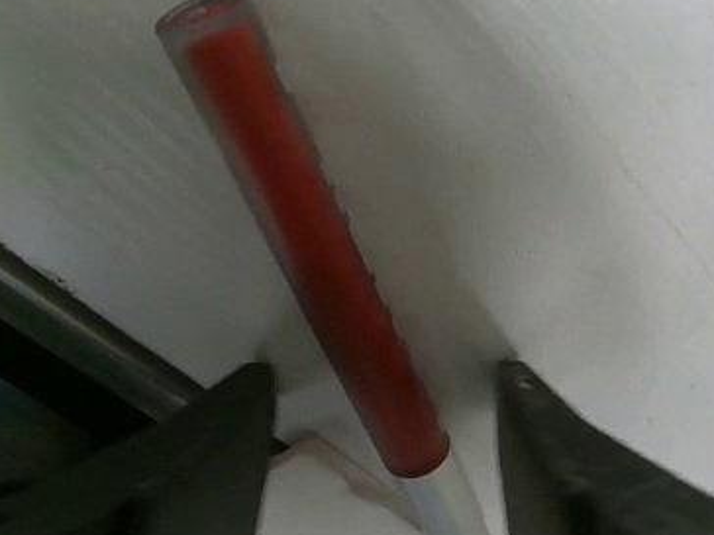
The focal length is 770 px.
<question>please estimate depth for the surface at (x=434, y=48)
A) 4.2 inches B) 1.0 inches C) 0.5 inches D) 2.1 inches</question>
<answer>A) 4.2 inches</answer>
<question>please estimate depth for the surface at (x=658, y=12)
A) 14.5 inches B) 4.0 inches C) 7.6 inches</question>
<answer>B) 4.0 inches</answer>
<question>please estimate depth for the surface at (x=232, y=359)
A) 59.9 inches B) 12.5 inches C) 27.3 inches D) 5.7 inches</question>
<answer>D) 5.7 inches</answer>
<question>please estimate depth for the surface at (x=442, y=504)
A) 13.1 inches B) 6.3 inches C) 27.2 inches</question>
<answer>B) 6.3 inches</answer>
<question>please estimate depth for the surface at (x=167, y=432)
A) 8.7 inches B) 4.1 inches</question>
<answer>B) 4.1 inches</answer>
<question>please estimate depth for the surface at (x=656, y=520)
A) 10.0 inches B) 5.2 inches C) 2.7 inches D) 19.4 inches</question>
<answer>C) 2.7 inches</answer>
